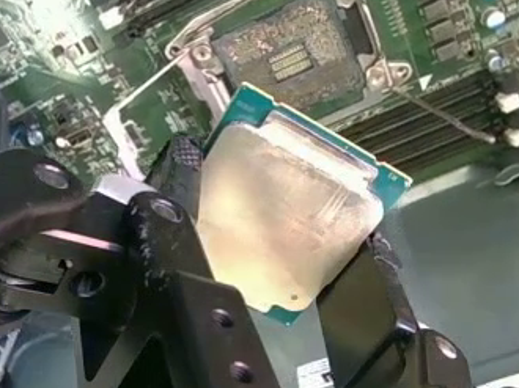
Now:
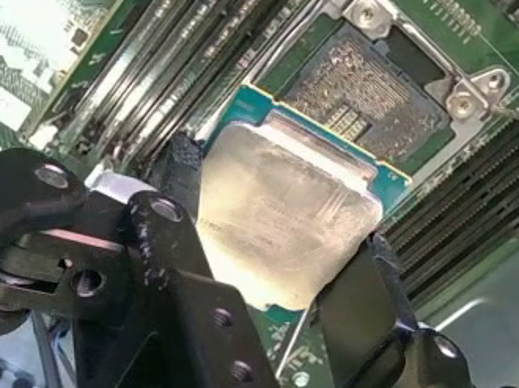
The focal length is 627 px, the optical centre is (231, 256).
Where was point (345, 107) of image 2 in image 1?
[301, 46]
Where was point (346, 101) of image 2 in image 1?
[304, 42]
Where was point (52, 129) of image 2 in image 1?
out of view
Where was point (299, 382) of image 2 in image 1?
hidden
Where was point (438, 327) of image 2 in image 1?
hidden
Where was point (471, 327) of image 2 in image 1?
hidden
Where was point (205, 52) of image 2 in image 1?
out of view
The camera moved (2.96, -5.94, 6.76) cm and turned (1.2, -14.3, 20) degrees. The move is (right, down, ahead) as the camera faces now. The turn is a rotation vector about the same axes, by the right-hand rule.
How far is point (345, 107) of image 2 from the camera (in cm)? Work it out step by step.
Same point in image 1: (301, 46)
Lens distortion: small
Without the rotation = (301, 46) rotated by (-1.2, 14.3, -20) degrees = (384, 12)
Parallax in y = 12 - 107 = -95 px
Pixels from centre = 12 - 256 = -244 px
Depth = (focal length · move down - pixels from centre · move ahead) / parallax = (627 · (-5.94) - (-244) · 6.76) / (-95) = (-3724.38 - (-1649.44)) / (-95) = -2074.94 / (-95) = 21.8 cm
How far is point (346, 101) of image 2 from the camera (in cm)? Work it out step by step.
Same point in image 1: (304, 42)
Lens distortion: small
Without the rotation = (304, 42) rotated by (-1.2, 14.3, -20) degrees = (385, 7)
Parallax in y = 7 - 101 = -94 px
Pixels from centre = 7 - 256 = -249 px
Depth = (focal length · move down - pixels from centre · move ahead) / parallax = (627 · (-5.94) - (-249) · 6.76) / (-94) = (-3724.38 - (-1683.24)) / (-94) = -2041.14 / (-94) = 21.7 cm
